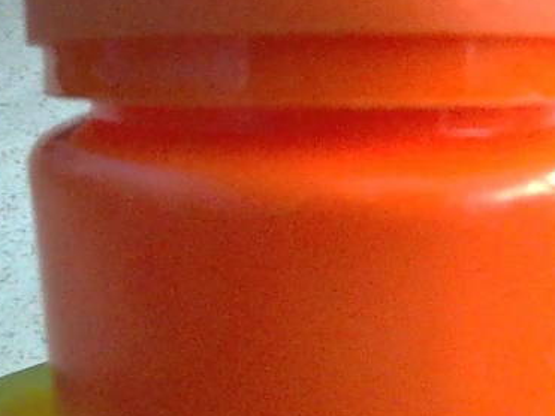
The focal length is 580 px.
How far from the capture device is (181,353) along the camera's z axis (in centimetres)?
4.8

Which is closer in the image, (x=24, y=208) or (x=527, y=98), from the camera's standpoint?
(x=527, y=98)

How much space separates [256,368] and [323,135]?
0.019m

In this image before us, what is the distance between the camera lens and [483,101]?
0.143 ft

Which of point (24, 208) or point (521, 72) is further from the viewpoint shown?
point (24, 208)

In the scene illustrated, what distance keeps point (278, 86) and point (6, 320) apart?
31.7 cm

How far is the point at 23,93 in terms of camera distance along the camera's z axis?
1.544 feet

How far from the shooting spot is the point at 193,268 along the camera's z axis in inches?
1.82

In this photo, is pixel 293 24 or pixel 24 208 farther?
pixel 24 208

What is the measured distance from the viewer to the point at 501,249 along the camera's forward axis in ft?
0.142

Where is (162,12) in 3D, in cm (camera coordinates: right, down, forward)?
(-0.9, -1.5, 4.4)

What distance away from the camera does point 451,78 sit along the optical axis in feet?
0.140

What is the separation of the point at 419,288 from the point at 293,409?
0.014m

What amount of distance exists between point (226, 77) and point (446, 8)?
0.68 inches

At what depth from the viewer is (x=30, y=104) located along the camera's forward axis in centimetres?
46.2

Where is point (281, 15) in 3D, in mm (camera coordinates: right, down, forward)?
(0, -14, 42)

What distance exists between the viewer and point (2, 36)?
1.725ft

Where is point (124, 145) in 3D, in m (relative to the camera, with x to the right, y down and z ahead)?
(-0.013, -0.005, 0.049)

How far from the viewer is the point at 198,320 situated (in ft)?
0.155
